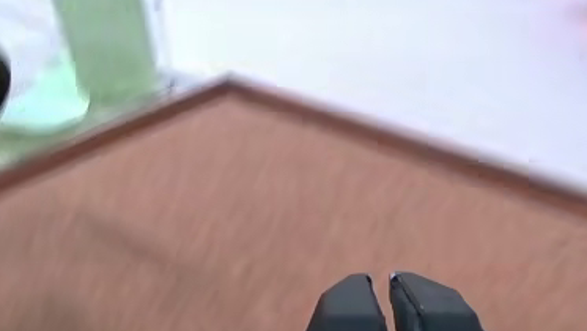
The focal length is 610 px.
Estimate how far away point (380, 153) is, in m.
0.30
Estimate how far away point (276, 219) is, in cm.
25.3
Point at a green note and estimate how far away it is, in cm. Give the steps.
Pixel: (101, 13)
Edges: (70, 49), (147, 29)
Size in the image = sqrt((147 - 70)^2 + (49 - 29)^2) = 80 px
Actual size ≈ 4.6 cm
Distance from the camera = focal length * actual size / size in the image = 610 * 4.6 / 80 = 35.1 cm
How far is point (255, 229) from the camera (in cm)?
24.8
